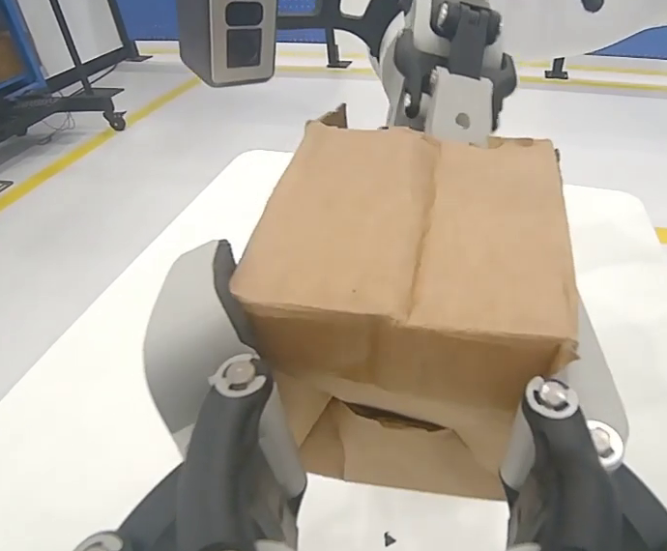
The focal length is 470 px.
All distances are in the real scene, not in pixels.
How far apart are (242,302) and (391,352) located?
33mm

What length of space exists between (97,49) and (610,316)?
12.417ft

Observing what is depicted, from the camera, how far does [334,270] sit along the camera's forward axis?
3.97 inches

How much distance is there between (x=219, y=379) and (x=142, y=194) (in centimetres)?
202.7

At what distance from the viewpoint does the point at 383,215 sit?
0.11 metres

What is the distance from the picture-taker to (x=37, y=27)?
2853 millimetres

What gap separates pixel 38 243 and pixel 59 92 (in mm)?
1636

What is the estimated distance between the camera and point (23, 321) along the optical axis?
1.42 m

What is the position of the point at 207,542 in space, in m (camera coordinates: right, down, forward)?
(-0.018, 0.038, 0.066)

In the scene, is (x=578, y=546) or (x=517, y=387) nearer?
(x=578, y=546)

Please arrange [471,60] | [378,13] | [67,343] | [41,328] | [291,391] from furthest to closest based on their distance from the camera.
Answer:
[41,328]
[67,343]
[378,13]
[471,60]
[291,391]

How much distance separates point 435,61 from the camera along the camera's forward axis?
17.0 centimetres

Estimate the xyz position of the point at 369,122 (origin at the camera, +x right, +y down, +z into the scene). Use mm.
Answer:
(183, -775, 2346)

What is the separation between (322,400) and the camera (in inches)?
4.52

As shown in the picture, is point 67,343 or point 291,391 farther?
point 67,343

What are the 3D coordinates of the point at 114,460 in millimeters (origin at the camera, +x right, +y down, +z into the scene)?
(-160, 135, 355)

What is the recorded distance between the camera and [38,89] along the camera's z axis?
108.34 inches

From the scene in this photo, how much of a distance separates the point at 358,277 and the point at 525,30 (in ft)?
0.78

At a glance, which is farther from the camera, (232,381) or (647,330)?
(647,330)

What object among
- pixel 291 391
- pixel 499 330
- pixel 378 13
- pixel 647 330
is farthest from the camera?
pixel 647 330

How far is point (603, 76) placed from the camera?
2.66m

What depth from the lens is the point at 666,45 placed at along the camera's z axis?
246.0 cm
